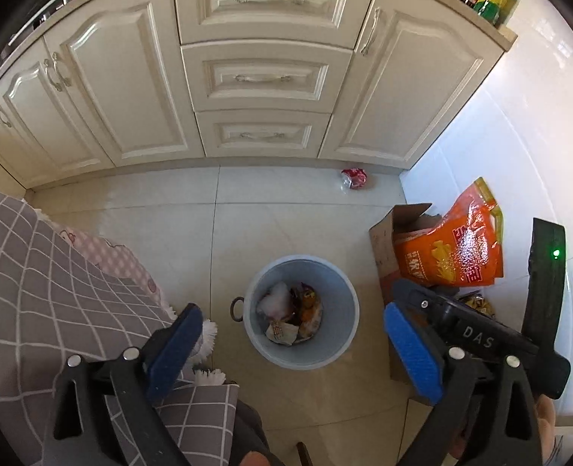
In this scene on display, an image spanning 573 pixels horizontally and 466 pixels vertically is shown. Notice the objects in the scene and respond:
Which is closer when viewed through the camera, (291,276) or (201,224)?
(291,276)

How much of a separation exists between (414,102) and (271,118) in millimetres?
439

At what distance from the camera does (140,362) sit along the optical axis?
0.208 ft

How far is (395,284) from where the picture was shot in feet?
0.54

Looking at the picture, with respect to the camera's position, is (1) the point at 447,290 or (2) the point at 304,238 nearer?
(1) the point at 447,290

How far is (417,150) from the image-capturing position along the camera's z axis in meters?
0.75

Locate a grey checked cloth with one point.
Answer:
(65, 282)

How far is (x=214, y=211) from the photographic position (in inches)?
31.41

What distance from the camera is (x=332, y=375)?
0.64 metres

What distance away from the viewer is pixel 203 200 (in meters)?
0.81

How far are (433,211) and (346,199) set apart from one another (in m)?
0.34

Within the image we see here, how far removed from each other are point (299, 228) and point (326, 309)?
30.1 cm

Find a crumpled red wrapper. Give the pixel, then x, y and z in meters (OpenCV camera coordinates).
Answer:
(355,177), at (0.267, -0.217, 0.863)

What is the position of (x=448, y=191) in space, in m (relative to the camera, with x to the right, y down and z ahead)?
(0.554, -0.147, 0.644)

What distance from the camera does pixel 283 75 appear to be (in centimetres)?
48.6

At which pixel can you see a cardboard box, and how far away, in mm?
(381, 244), 705 mm

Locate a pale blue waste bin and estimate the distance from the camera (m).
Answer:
[302,258], 0.494 m

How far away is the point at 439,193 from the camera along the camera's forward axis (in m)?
0.70

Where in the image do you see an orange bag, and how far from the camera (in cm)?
(456, 252), 50.8 cm

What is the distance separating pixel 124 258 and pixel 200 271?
14.08 inches

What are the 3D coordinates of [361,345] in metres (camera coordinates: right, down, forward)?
(0.250, 0.374, 0.683)

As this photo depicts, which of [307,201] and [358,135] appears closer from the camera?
[358,135]
